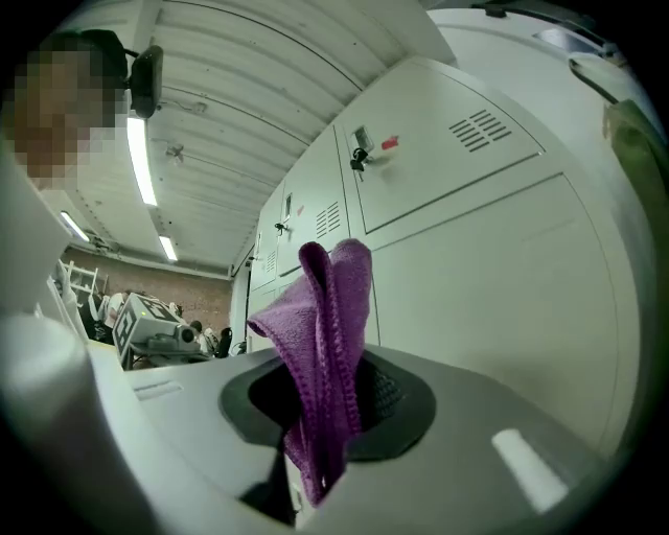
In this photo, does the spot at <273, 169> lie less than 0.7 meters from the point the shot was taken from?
no

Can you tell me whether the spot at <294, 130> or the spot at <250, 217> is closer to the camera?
spot at <294, 130>

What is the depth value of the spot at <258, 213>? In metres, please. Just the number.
2.33

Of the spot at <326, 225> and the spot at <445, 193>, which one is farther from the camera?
spot at <326, 225>

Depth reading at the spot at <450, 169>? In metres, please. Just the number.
0.16

